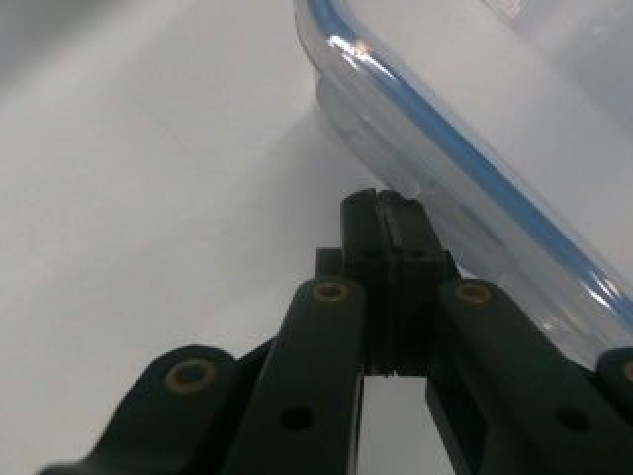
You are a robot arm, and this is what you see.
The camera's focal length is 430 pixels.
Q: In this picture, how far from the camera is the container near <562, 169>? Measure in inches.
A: It's 5.7 inches away.
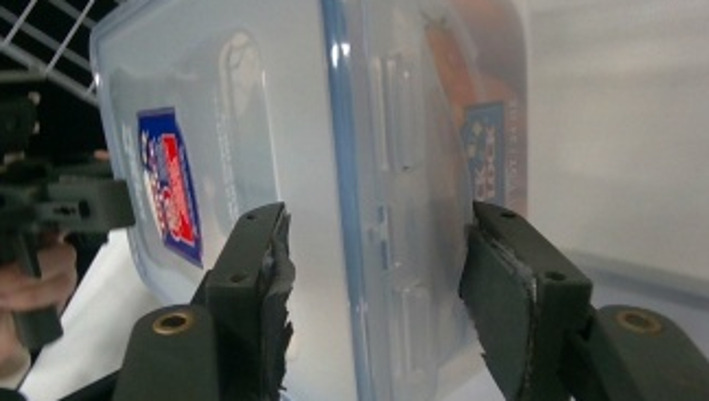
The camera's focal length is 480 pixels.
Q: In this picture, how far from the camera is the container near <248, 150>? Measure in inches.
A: It's 5.3 inches away.
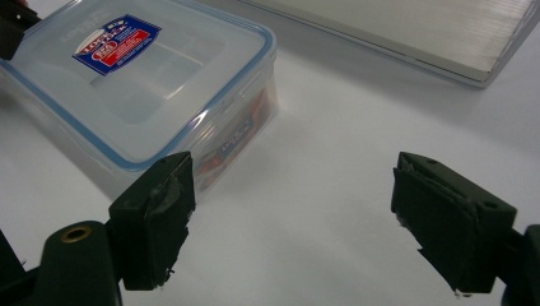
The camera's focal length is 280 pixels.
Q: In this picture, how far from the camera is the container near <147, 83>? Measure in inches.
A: It's 6.6 inches away.
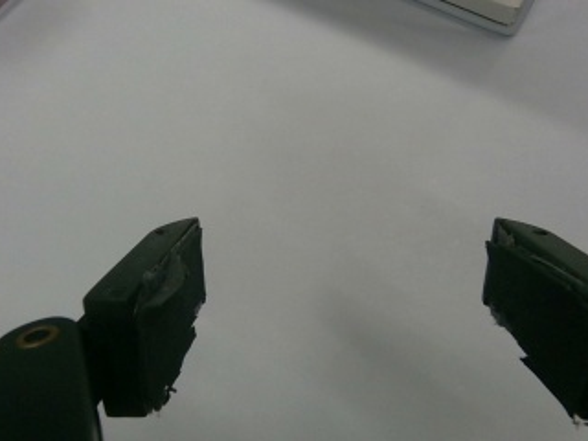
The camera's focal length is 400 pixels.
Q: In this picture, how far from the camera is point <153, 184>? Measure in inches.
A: It's 7.1 inches away.
